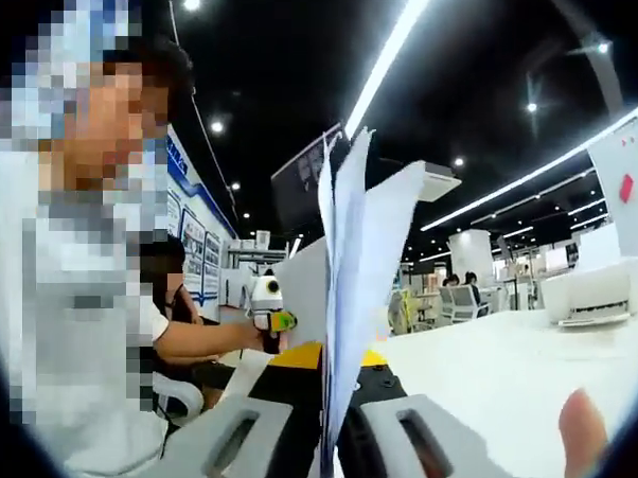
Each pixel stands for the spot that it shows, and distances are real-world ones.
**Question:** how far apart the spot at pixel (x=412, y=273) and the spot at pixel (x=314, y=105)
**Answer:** Straight line: 418.0 cm.

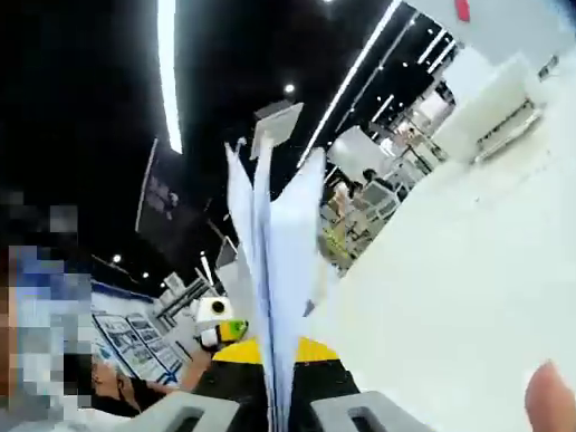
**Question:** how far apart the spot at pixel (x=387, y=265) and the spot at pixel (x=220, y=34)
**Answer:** Straight line: 244.5 cm.

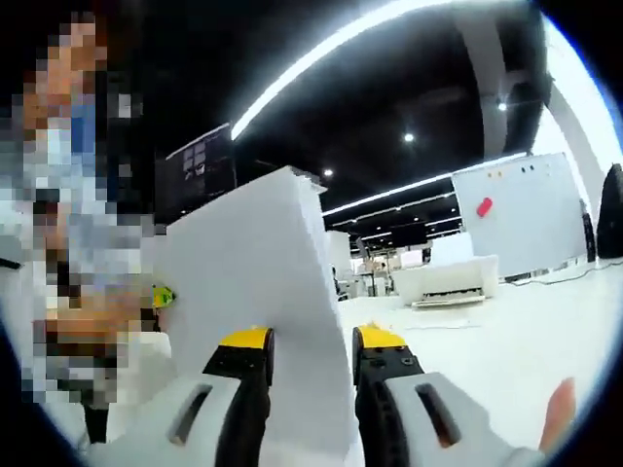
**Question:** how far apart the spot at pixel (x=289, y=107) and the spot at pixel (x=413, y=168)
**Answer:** Straight line: 264.8 cm.

